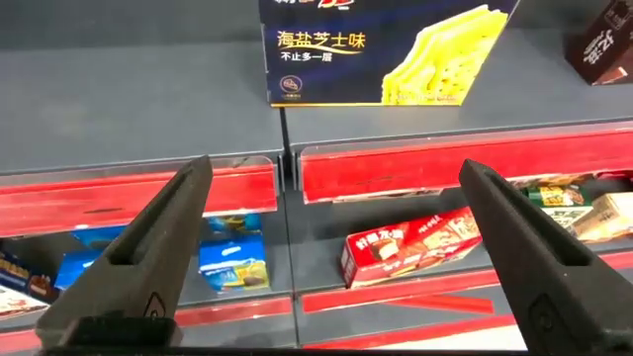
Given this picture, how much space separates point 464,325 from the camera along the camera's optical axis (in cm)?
82.1

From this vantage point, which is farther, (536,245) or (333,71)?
(333,71)

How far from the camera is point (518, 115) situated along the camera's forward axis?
262 mm

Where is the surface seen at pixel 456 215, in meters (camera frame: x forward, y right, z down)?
(0.547, 0.241, 0.064)

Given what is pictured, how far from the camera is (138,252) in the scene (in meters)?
0.081

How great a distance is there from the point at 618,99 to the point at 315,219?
491 mm

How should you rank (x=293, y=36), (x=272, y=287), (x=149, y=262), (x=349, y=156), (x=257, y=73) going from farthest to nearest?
(x=272, y=287)
(x=257, y=73)
(x=349, y=156)
(x=293, y=36)
(x=149, y=262)

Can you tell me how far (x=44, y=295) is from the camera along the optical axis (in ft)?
1.715

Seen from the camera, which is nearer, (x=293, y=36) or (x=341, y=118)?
(x=293, y=36)

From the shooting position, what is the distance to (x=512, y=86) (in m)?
0.283

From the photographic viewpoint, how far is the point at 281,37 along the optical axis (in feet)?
0.686

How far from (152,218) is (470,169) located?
10.7cm

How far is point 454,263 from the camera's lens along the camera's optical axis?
2.003 feet

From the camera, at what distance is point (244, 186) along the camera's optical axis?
239mm

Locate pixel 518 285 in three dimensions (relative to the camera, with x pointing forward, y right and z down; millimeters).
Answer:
(89, 57, 30)

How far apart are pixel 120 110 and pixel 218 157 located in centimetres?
9.8

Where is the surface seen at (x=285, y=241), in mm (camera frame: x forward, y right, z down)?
(634, -57, 126)

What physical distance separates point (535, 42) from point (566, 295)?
34.1cm

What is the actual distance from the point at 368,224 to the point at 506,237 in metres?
0.571

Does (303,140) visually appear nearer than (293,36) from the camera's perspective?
No

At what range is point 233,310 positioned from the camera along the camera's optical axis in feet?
1.897

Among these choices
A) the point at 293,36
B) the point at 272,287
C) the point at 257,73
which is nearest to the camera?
the point at 293,36

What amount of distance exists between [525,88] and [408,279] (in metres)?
0.412
